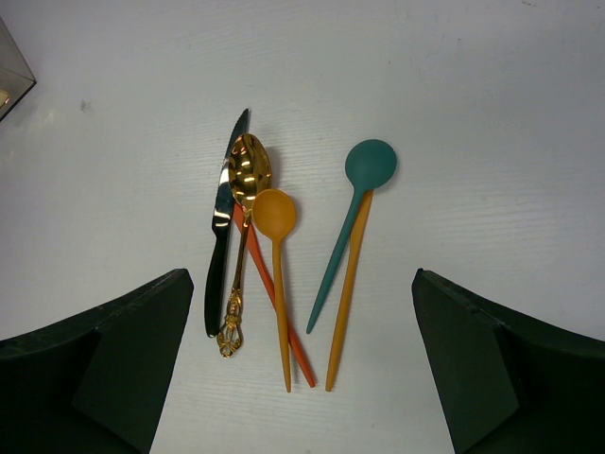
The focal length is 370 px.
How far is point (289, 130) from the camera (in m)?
0.336
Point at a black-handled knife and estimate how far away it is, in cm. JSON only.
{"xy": [223, 205], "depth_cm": 35.0}
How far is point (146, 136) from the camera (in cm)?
38.3
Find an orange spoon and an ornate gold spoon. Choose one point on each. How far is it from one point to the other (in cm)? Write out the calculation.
Orange spoon: at (274, 212), depth ≈ 32.7 cm
Ornate gold spoon: at (249, 160), depth ≈ 31.7 cm
Gap across the image ≈ 4.9 cm
Depth gap = 32.7 - 31.7 = 1.0 cm
Distance = √(gap across the image² + depth gap²) = √(4.9² + 1.0²) = 5.0 cm
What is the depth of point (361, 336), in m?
0.311
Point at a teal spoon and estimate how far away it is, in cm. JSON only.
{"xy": [371, 165], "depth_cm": 30.4}
